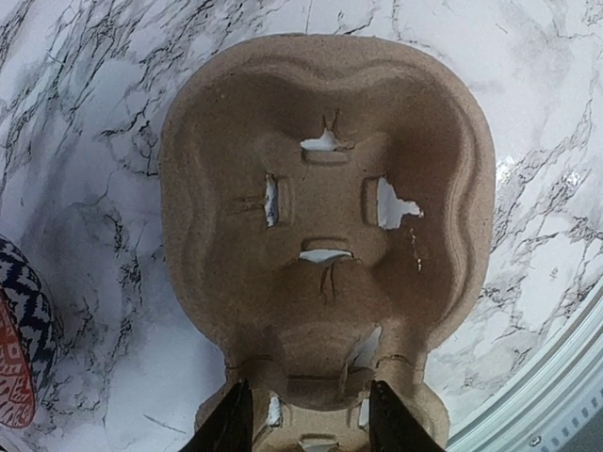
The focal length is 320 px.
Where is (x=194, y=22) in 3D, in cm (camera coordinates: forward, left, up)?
(12.0, 5.3, 9.9)

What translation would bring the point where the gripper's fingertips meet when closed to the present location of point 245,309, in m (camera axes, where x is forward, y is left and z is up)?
(0.015, 0.023, 0.026)

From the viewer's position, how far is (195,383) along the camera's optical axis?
0.15m

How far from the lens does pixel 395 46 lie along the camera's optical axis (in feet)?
0.26

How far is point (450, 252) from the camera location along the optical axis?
0.09 m

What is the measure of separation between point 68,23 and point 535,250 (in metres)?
0.28

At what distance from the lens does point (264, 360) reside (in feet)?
0.34

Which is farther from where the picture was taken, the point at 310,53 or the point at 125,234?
the point at 125,234

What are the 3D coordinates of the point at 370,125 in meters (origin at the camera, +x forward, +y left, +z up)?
(0.116, -0.024, 0.041)

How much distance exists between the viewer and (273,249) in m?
0.13

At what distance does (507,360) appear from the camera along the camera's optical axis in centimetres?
14.3

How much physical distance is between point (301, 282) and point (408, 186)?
0.05 metres

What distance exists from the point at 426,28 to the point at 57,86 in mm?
194

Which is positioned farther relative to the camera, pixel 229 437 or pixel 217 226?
pixel 217 226

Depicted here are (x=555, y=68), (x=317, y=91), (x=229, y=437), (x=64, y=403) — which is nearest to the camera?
(x=229, y=437)

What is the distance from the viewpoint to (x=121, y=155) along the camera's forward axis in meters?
0.13

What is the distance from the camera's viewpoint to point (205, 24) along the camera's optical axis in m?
0.12

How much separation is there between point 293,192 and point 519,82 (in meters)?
0.12

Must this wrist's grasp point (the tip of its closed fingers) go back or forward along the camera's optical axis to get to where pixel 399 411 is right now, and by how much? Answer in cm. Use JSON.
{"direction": "back", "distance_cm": 2.1}

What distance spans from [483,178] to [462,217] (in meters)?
0.01

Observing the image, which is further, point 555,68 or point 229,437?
point 555,68

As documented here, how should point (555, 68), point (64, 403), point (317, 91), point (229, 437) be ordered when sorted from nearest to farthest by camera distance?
point (229, 437), point (317, 91), point (555, 68), point (64, 403)

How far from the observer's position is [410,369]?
103mm

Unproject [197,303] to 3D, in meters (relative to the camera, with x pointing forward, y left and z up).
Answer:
(0.095, 0.035, -0.023)

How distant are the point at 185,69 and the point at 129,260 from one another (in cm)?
9.5

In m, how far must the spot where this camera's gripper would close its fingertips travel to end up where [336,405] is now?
0.01

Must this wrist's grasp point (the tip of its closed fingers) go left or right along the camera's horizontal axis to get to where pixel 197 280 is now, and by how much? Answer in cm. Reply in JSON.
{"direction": "left", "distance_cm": 3.5}
